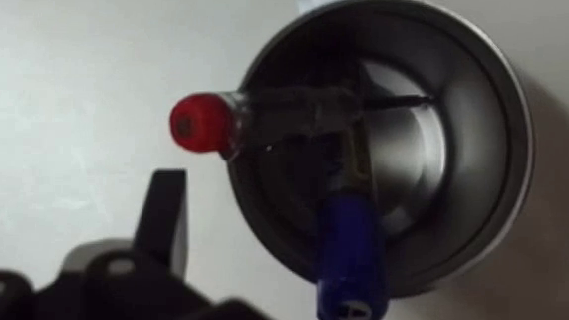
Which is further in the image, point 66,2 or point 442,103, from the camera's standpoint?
point 66,2

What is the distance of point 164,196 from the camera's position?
5.59 inches

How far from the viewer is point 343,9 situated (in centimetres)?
21.4

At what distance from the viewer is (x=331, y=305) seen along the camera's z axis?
0.184m

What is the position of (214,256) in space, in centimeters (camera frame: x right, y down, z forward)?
(-2.8, 3.9, 29.6)

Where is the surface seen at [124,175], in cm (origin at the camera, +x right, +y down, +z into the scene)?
(-6.6, 0.6, 29.6)

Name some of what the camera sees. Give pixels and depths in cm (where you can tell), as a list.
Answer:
- clear pen (286, 116)
- blue marker (351, 253): 19.1 cm

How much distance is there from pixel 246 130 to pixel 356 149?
56 mm

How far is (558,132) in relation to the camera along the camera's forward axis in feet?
0.967

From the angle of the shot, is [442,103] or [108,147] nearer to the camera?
[442,103]

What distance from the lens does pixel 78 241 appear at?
0.973 ft

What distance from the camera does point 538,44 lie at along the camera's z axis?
294 millimetres

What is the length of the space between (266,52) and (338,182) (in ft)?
0.145

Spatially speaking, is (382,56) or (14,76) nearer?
(382,56)

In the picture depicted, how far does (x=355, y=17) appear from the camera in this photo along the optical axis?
219 millimetres

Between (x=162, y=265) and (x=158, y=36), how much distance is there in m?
0.192

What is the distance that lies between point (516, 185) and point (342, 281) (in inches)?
2.31

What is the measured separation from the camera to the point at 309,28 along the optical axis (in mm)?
218
